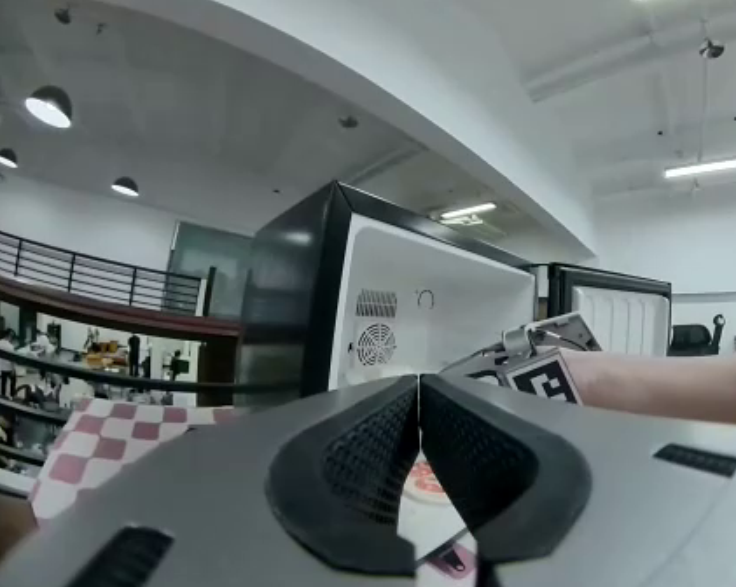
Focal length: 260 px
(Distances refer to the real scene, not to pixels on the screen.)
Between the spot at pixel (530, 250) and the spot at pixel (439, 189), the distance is 2.05 m.
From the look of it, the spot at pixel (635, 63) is 1.01 m from the camera.
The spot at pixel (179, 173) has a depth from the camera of 3.78 m.
